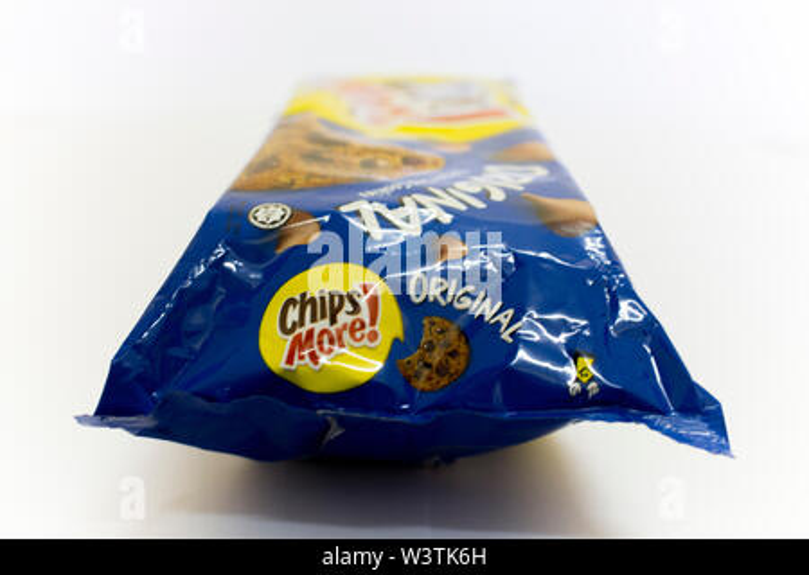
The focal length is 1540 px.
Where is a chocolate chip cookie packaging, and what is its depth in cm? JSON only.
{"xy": [398, 293], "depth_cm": 26.9}
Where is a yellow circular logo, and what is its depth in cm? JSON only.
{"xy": [329, 327], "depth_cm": 26.6}
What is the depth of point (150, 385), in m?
0.267
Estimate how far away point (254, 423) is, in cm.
26.6
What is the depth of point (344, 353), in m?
0.264
